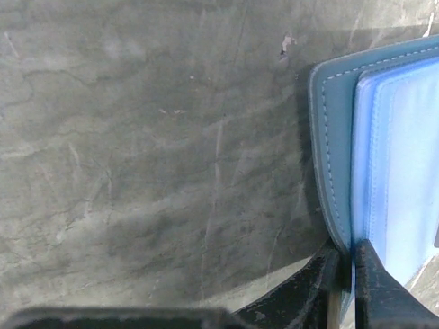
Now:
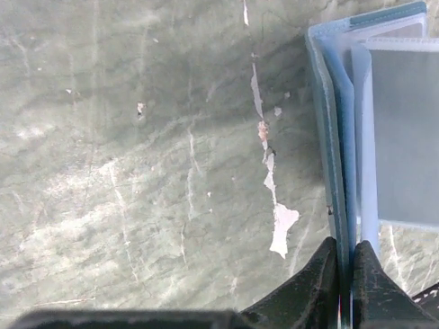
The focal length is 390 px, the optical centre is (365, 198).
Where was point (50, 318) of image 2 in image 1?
on the gripper
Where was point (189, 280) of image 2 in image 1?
hidden
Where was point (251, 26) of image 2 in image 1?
out of view
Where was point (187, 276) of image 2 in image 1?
hidden
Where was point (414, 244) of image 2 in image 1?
out of view
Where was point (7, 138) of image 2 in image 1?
[86, 51]
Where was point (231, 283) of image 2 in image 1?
hidden
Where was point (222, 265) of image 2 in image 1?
hidden
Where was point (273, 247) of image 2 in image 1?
hidden
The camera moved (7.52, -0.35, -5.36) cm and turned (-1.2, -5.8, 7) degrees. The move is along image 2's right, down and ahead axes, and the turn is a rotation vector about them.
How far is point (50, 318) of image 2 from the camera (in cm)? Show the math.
Match in image 1: it moves with the camera, so can't triangulate
Depth by eye: about 3.4 cm
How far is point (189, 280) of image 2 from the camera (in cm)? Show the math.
Match in image 1: hidden, so can't triangulate
Depth by eye: about 20.6 cm
